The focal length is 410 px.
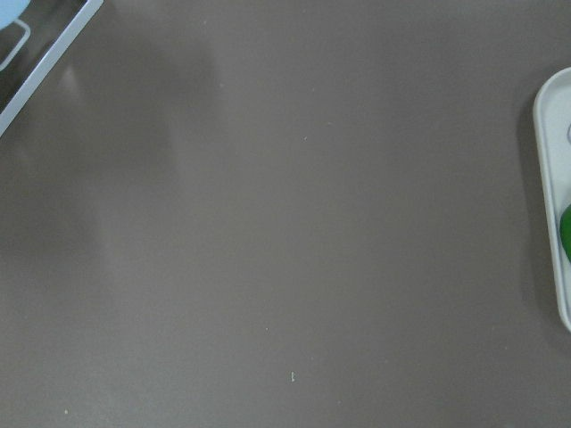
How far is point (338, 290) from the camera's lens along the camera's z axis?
1.097ft

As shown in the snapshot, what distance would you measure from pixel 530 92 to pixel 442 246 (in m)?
0.141

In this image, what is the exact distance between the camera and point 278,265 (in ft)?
1.097

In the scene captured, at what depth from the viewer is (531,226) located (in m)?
0.331

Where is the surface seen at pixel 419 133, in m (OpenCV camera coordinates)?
(0.106, -0.066, 0.330)

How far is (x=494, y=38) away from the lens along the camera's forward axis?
0.328 meters

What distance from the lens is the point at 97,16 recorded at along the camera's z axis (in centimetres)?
33.1

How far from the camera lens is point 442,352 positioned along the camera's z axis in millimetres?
335

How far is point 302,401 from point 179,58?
0.294 m

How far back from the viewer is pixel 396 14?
32.8 cm

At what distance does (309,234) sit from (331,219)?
0.022 meters

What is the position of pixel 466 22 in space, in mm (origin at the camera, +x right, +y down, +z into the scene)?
(143, -154, 328)

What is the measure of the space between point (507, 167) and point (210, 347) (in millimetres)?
279

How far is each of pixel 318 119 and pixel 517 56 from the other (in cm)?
16.5

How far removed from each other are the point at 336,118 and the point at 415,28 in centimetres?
9.4

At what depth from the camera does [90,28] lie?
1.087ft

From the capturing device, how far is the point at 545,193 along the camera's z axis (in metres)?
0.324

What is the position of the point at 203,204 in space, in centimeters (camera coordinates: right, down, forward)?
(-6.6, -1.0, 33.4)
